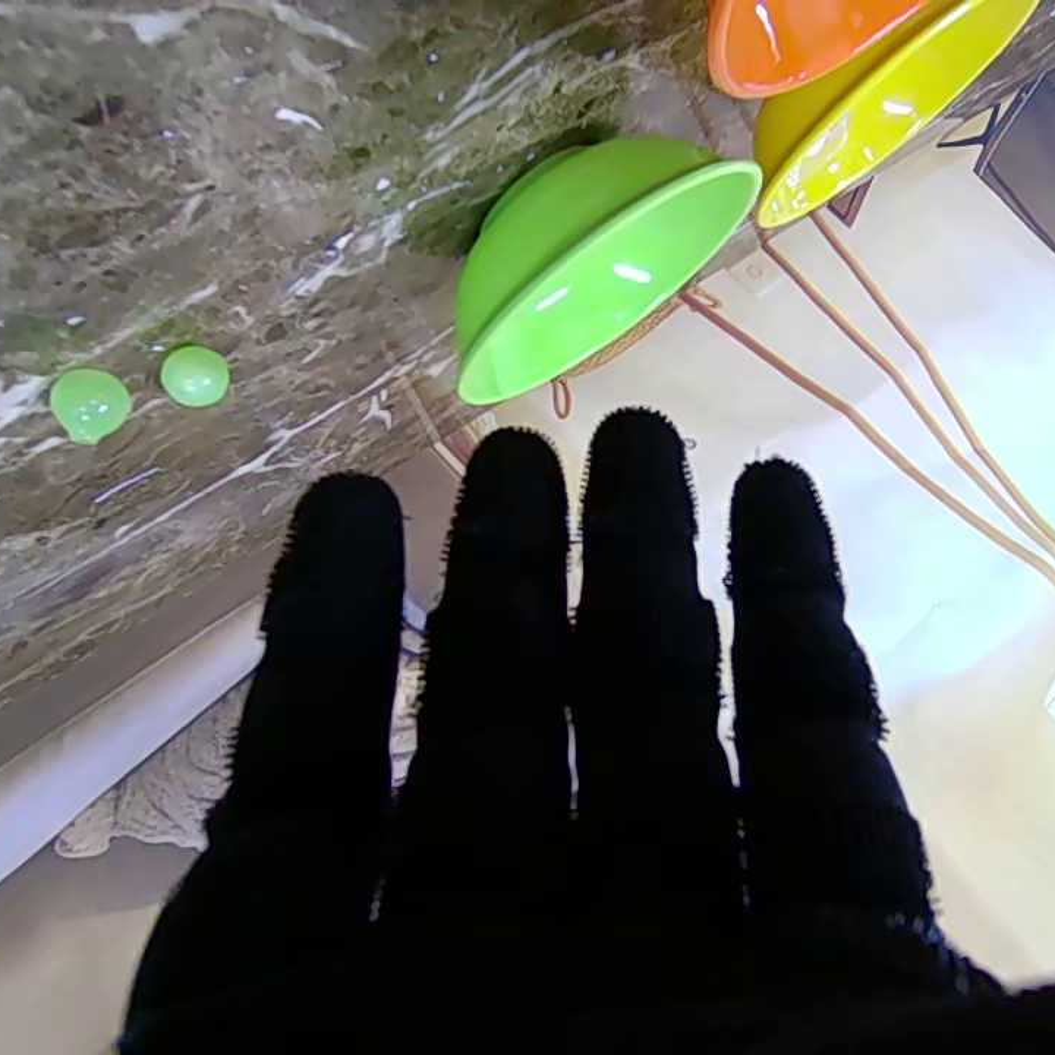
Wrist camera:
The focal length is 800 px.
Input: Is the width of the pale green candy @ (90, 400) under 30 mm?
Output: yes
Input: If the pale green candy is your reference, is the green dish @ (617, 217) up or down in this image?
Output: up
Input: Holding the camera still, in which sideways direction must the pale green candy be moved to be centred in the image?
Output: right
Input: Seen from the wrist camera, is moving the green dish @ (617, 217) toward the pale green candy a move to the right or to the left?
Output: left
